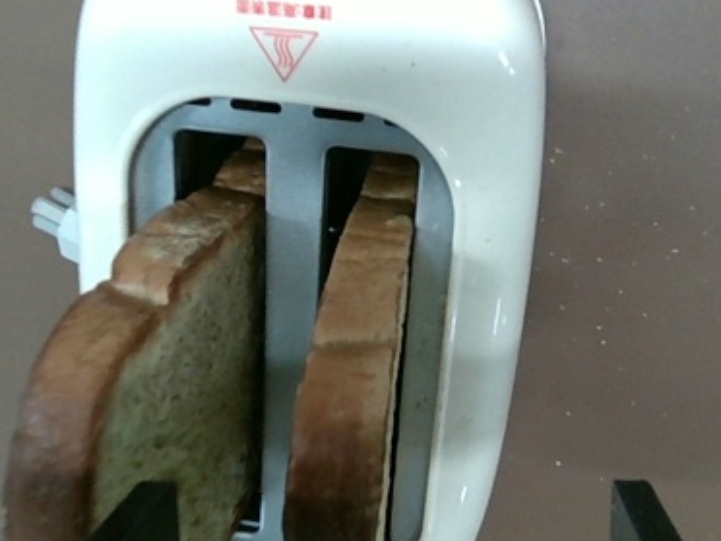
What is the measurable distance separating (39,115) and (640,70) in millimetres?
290

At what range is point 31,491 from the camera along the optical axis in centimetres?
15.7

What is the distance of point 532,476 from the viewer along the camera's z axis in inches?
16.13

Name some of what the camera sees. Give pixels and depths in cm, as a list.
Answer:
- slice (351, 419): 14.9 cm

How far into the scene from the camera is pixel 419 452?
0.22 m

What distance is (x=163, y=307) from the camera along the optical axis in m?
0.17

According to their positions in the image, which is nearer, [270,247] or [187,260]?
[187,260]

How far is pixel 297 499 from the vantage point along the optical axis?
5.80 inches

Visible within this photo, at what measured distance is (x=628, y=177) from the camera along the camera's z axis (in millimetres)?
340

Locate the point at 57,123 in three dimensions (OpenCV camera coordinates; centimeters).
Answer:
(-14.9, -7.4, 38.4)

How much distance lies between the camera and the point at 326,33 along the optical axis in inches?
7.16

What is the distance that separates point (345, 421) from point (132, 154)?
0.10 m

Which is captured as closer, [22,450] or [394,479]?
[22,450]

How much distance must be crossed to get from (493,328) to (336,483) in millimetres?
76

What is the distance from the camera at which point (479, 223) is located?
19.3 centimetres

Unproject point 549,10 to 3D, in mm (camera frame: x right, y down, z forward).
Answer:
(84, -116, 320)

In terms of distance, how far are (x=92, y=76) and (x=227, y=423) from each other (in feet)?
0.33

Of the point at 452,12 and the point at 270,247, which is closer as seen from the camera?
the point at 452,12
